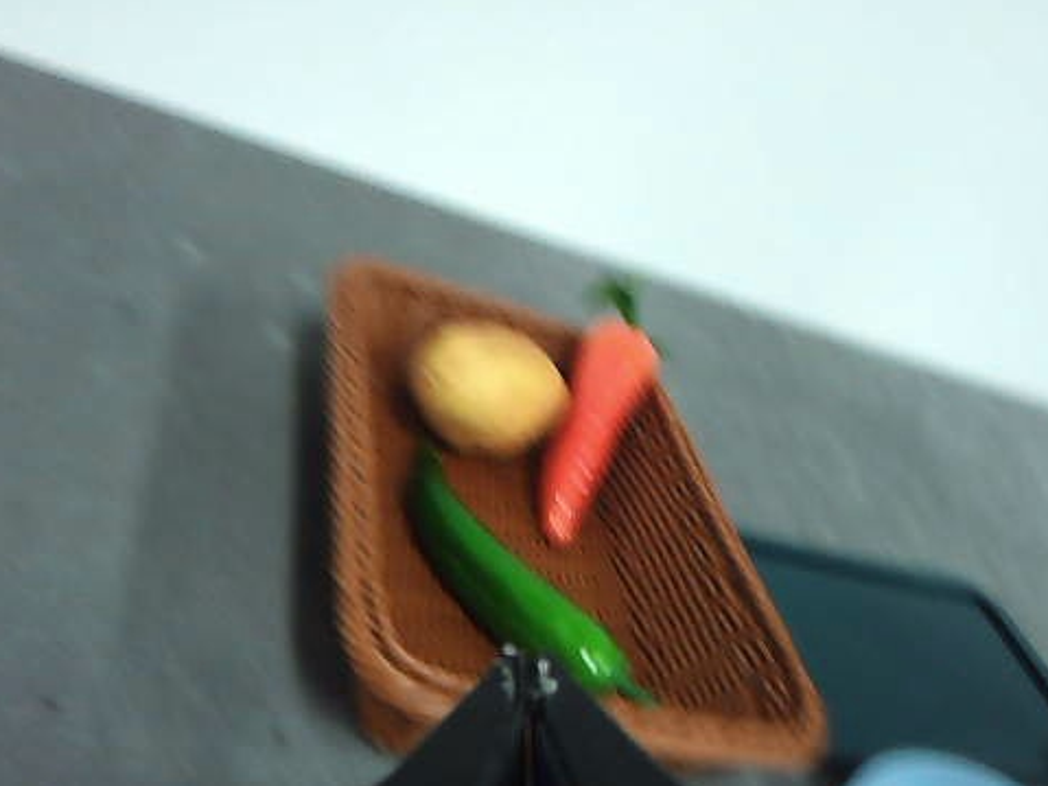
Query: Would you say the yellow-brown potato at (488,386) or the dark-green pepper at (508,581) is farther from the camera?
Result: The yellow-brown potato is further away.
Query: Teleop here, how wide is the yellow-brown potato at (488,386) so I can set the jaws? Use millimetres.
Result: 79 mm wide.
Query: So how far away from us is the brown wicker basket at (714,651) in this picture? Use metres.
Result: About 0.431 m.
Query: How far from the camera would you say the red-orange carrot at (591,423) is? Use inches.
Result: Estimated at 20.2 in.
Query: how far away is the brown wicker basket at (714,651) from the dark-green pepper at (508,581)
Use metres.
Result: Best guess: 0.097 m.
